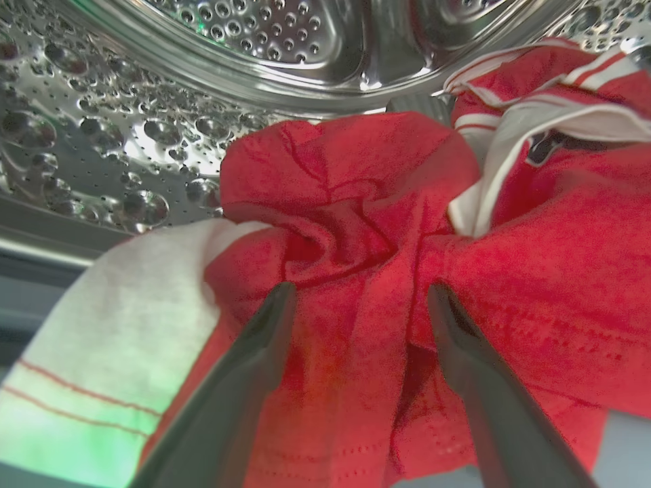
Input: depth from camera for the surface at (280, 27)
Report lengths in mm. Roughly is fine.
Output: 308 mm
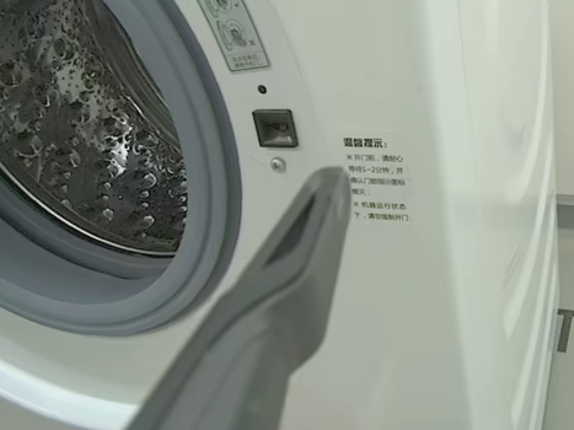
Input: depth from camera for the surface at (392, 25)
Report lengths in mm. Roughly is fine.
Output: 257 mm
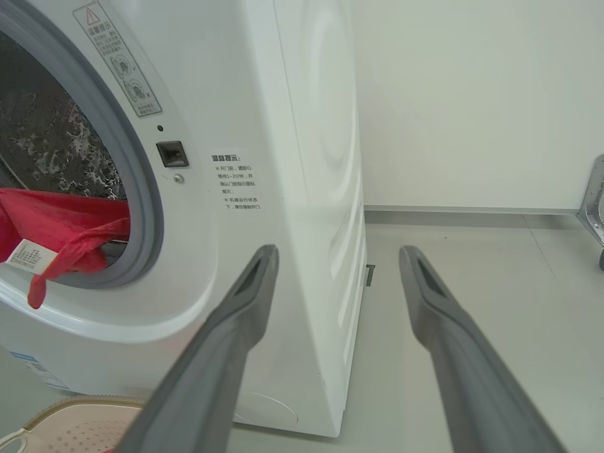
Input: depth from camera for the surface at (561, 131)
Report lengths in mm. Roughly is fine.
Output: 708 mm
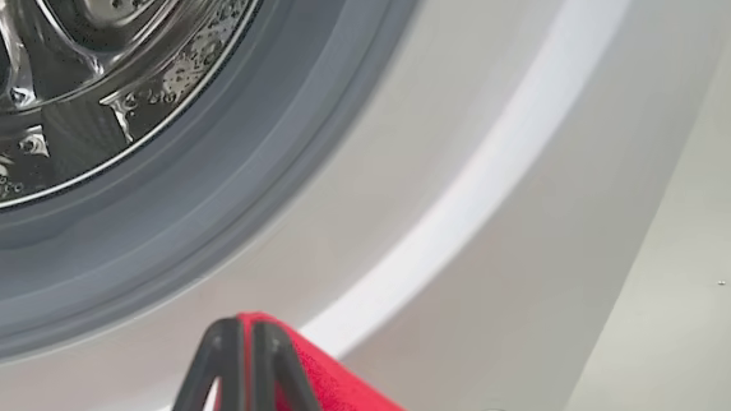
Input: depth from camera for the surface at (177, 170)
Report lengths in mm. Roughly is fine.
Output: 236 mm
